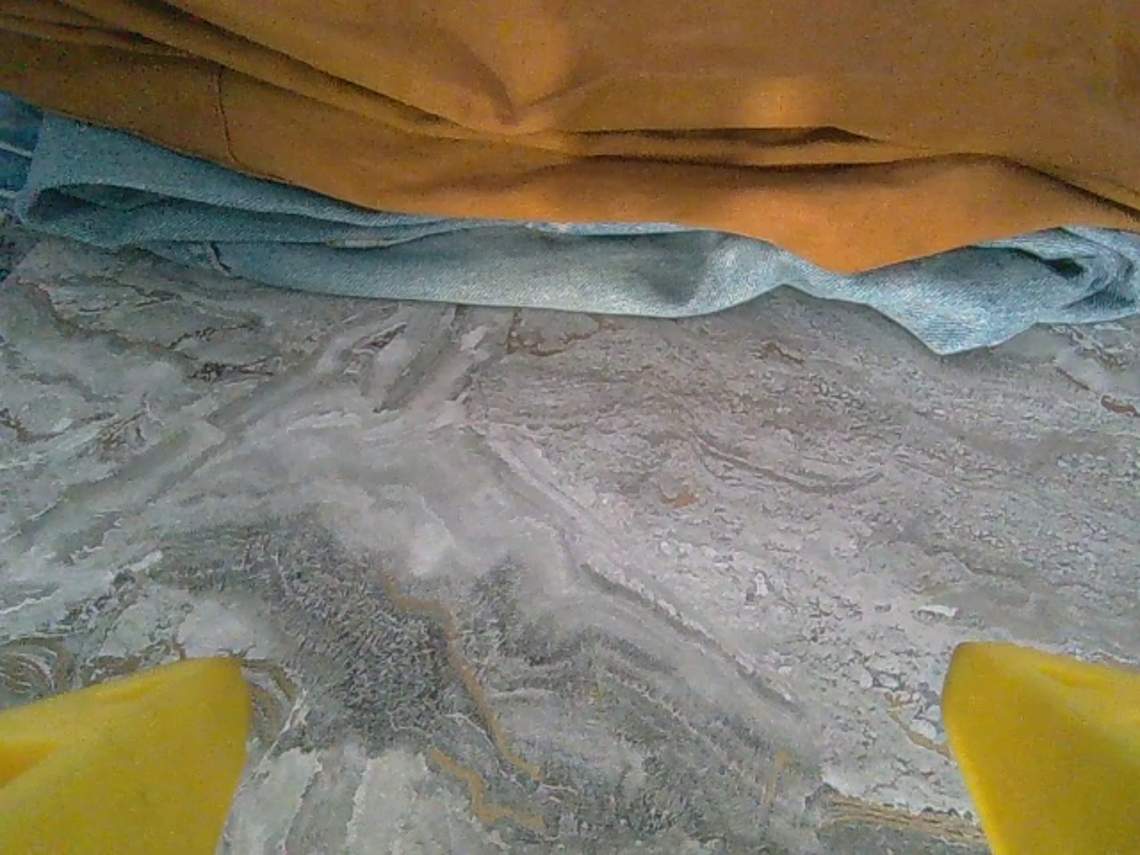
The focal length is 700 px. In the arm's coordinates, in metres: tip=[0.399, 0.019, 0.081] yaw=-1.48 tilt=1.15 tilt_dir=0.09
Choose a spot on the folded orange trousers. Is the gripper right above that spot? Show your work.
Folded orange trousers: pixel (713, 107)
Spot straight below the gripper: (591, 803)
Offset right in the image ≈ 0.032 m
Offset up in the image ≈ 0.143 m
Image right, in the arm's axes = (cos(yaw), sin(yaw)) = (cos(-1.48), sin(-1.48)) = (0.091, -0.996)
Image up, in the arm's axes = (-sin(yaw), cos(yaw)) = (0.996, 0.091)
Move = offset right × image right + offset up × image up = 0.032 × (0.091, -0.996) + 0.143 × (0.996, 0.091) = (0.145, -0.019) m
New position = tip + move = (0.399, 0.019) + (0.145, -0.019) = (0.544, 0.000) m
Length of the move = √(0.145² + (-0.019)²) = 0.146 m
Lined up (within 0.02 m)? 0.146 ≥ 0.02, so no
